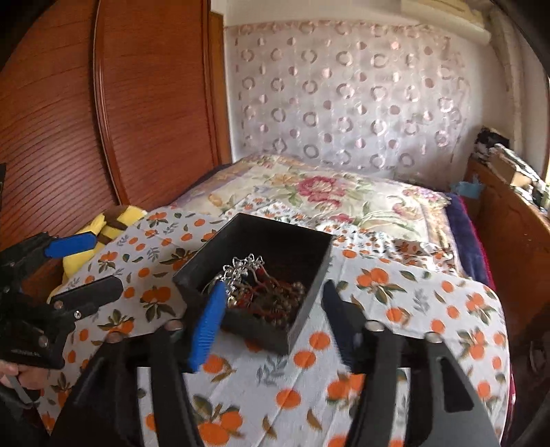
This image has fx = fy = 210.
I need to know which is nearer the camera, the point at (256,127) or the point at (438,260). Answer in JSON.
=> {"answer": "point at (438,260)"}
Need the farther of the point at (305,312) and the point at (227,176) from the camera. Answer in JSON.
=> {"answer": "point at (227,176)"}
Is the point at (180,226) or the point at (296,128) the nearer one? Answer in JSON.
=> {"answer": "point at (180,226)"}
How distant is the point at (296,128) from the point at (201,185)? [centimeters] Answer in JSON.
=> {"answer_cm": 129.4}
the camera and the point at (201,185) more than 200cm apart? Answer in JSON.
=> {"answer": false}
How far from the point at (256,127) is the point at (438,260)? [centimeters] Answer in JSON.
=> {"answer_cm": 201.5}
